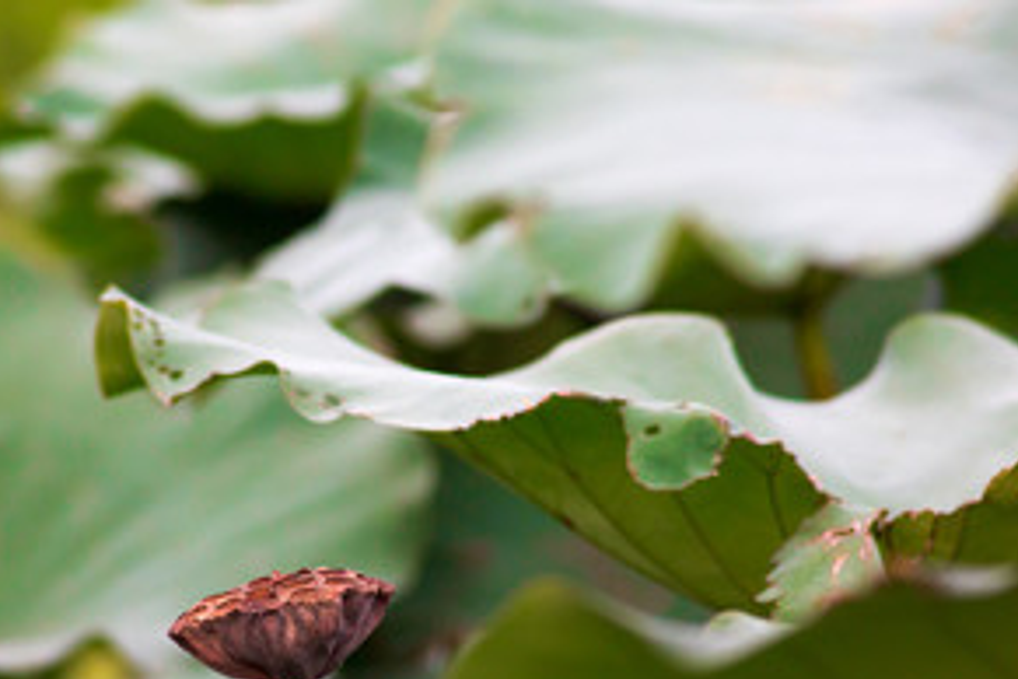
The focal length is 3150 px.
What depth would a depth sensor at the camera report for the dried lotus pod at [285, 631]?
I'd estimate 1.24 m.
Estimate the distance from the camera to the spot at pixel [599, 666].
Around 1.05 m.
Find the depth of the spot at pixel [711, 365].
Around 1.51 m.
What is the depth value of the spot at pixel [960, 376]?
I'd say 1.56 m.
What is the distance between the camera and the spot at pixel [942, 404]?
That's 1.54 m.
